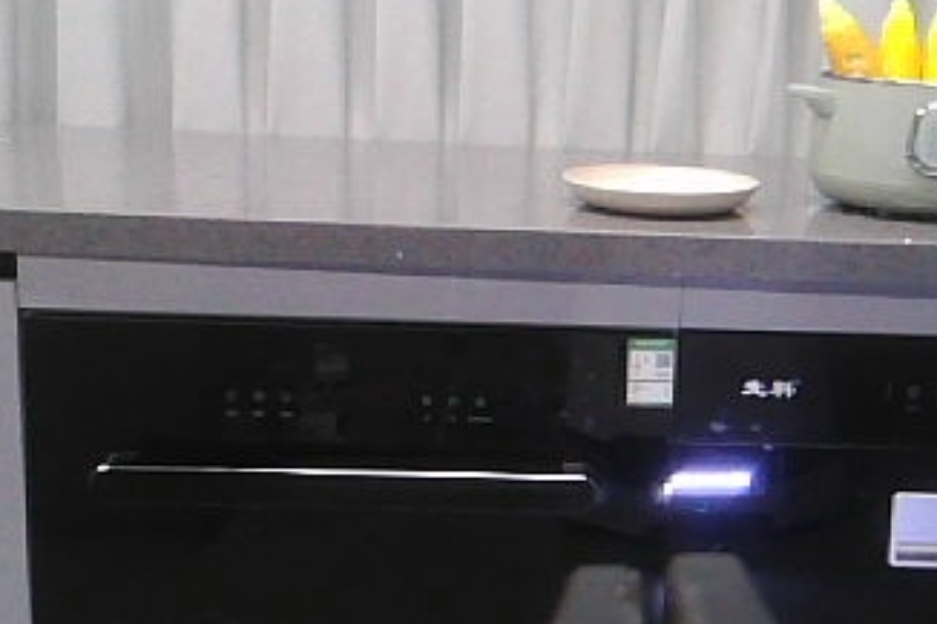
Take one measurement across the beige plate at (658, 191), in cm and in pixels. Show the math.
Physical size ~ 17.5 cm
Opposite edges: (567, 187), (750, 196)
Apparent size = sqrt((750 - 567)**2 + (196 - 187)**2) = 183 px
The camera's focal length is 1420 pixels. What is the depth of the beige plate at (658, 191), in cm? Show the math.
Depth = focal length * physical size / apparent size = 1420 * 17.5 / 183 = 135.8 cm
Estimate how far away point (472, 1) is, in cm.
180.3
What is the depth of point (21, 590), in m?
1.29
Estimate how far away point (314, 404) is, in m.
1.28
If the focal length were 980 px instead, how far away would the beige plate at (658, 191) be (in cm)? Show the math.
Depth = focal length * physical size / apparent size = 980 * 17.5 / 183 = 93.7 cm
